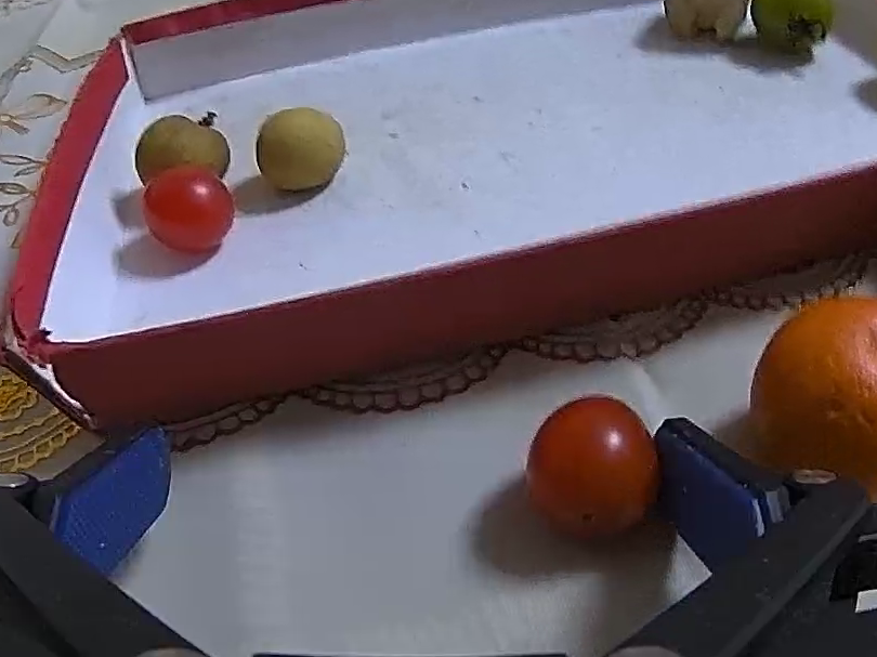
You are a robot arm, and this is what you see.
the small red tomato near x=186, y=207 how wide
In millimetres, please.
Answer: 26 mm
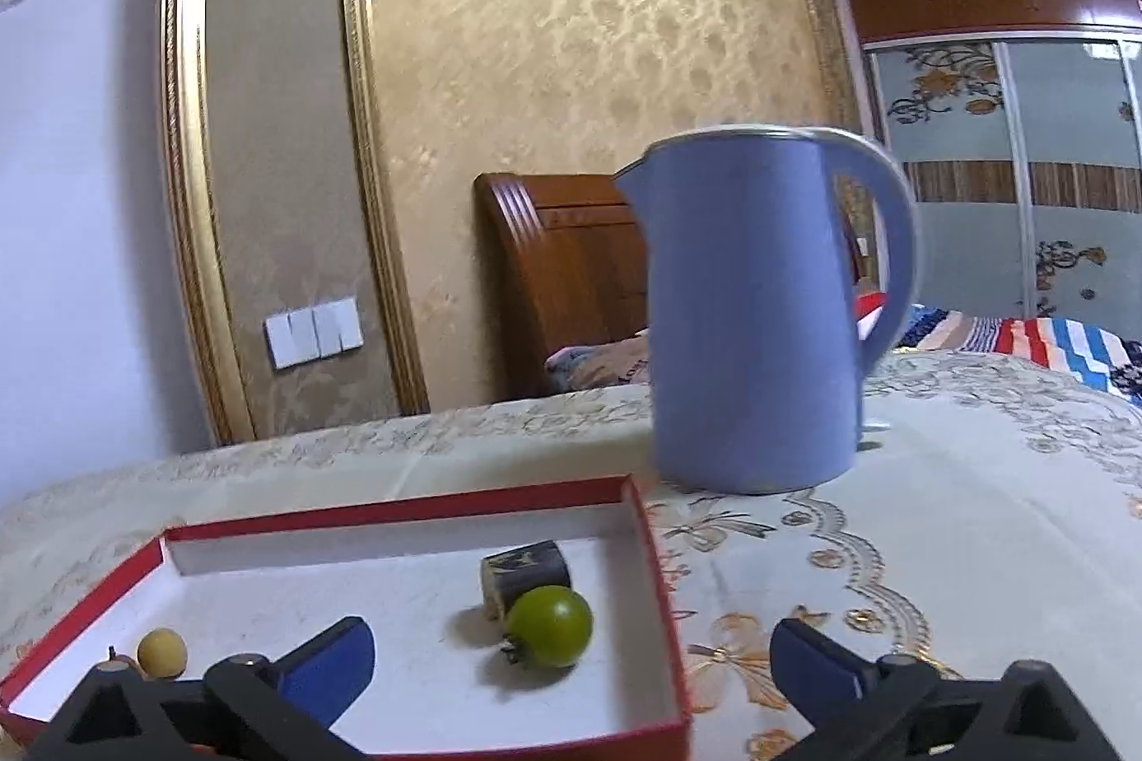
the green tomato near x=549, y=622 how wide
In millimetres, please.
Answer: 34 mm
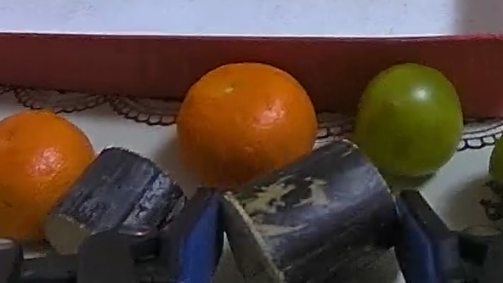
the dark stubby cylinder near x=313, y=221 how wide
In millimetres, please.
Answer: 26 mm
